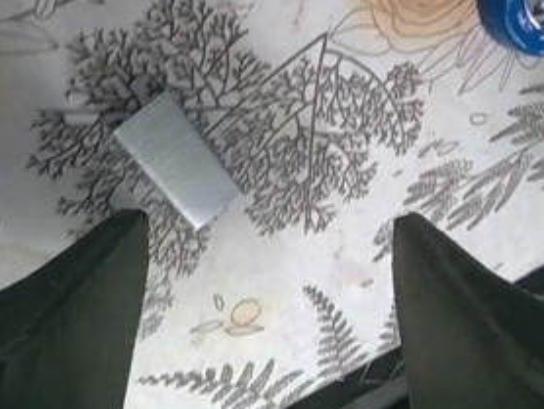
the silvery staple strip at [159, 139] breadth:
12 millimeters
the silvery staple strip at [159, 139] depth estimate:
142 millimeters
